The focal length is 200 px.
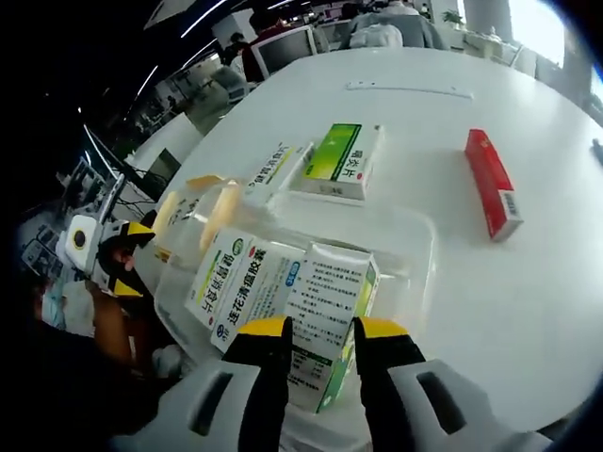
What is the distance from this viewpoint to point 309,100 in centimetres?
40.8

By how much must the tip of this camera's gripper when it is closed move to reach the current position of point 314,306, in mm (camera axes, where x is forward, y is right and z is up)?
(-3, -17, 5)

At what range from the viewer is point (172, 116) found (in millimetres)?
3588

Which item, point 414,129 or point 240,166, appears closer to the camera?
point 414,129

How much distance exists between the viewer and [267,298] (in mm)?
166

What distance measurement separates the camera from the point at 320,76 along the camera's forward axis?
0.495 m

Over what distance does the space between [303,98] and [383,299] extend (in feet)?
1.586

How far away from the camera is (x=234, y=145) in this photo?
40.1cm

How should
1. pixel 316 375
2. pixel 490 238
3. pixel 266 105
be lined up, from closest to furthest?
pixel 316 375
pixel 490 238
pixel 266 105

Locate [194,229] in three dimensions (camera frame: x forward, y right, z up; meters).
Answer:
(0.272, -0.204, 0.001)

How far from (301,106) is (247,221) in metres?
0.315

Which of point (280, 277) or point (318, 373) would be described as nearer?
point (318, 373)

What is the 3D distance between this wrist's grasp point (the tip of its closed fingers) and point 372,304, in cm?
5.0

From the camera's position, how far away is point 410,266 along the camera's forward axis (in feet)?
0.573

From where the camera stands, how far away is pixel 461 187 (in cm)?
19.4

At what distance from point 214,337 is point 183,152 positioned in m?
2.021

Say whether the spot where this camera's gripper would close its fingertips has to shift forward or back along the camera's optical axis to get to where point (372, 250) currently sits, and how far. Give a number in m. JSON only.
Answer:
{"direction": "forward", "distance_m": 0.065}

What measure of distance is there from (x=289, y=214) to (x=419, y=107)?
0.307 meters

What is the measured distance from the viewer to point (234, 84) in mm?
1709

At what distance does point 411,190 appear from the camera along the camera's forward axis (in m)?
0.213

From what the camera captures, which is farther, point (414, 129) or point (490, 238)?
point (414, 129)

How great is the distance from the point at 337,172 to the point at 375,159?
0.190ft

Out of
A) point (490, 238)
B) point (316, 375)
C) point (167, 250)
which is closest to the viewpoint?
point (316, 375)

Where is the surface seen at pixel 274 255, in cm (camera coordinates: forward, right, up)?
(18.5, -4.5, -2.4)

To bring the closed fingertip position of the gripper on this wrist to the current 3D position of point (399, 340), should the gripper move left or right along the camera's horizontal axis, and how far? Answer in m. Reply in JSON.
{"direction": "right", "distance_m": 0.024}

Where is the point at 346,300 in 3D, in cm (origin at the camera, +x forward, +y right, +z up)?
(12.0, 1.5, -4.5)

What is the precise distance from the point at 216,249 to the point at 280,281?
10.2 centimetres
